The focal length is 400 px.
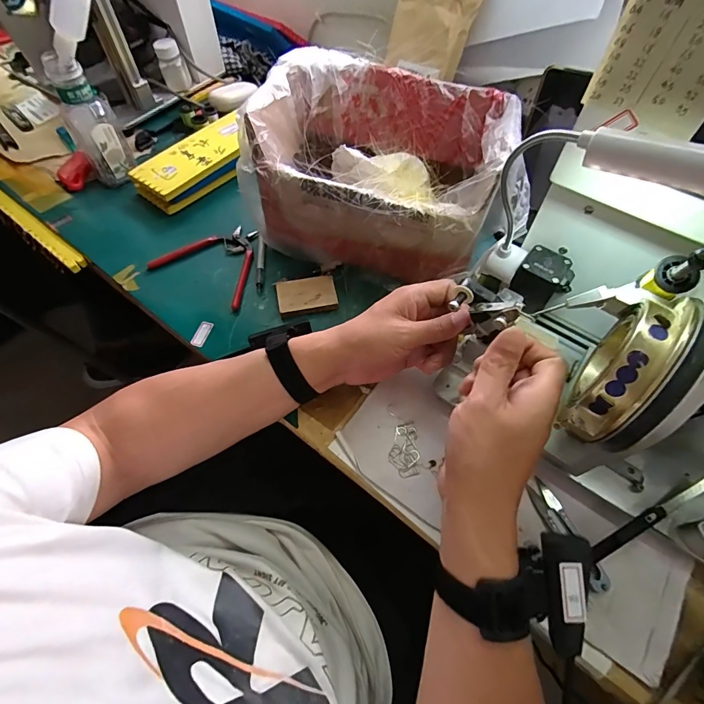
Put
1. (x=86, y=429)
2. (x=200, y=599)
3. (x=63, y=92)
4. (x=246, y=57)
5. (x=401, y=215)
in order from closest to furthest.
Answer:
(x=200, y=599) → (x=86, y=429) → (x=401, y=215) → (x=63, y=92) → (x=246, y=57)

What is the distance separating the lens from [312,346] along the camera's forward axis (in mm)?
378

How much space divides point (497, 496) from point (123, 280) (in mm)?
490

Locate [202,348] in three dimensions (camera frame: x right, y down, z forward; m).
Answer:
(-0.176, -0.004, 0.472)

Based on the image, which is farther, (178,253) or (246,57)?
(246,57)

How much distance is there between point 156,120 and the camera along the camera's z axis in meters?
0.672

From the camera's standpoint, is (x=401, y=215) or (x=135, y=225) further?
(x=135, y=225)

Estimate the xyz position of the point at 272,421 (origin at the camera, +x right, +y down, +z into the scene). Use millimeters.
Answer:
(-82, 72, 410)

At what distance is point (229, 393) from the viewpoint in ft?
1.238

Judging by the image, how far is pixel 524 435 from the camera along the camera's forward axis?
26.2cm

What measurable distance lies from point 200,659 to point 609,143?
1.430 feet

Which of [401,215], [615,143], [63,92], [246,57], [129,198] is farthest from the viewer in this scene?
[246,57]

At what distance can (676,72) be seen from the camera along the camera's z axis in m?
0.243

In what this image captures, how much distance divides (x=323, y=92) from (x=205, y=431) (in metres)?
0.420

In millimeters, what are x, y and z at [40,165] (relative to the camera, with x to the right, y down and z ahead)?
(-464, -278, 606)

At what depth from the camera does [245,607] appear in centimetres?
35.1

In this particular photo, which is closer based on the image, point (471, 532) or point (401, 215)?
point (471, 532)

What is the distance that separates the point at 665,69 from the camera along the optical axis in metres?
0.245

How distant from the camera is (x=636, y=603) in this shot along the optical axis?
33.5 centimetres

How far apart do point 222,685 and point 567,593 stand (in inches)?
9.56

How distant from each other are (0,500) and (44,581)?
0.229 ft

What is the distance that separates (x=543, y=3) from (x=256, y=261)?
0.507 meters

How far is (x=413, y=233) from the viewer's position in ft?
1.429
